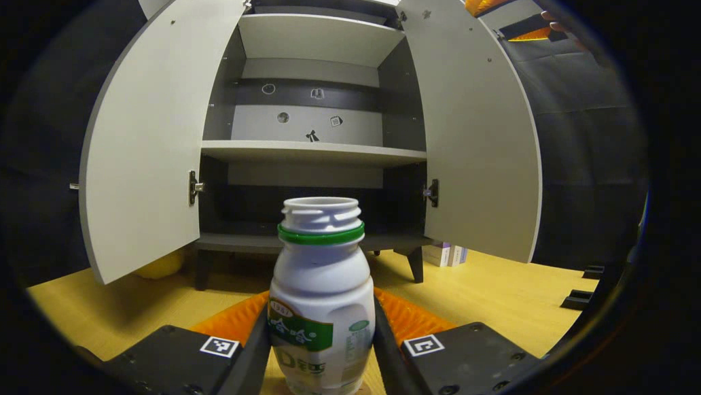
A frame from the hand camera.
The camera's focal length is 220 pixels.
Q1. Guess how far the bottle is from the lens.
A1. Approximately 8.4 centimetres

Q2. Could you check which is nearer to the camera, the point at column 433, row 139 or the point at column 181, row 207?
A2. The point at column 181, row 207

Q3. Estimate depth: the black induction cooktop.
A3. No black induction cooktop in this image

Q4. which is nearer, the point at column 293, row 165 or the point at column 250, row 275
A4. The point at column 250, row 275

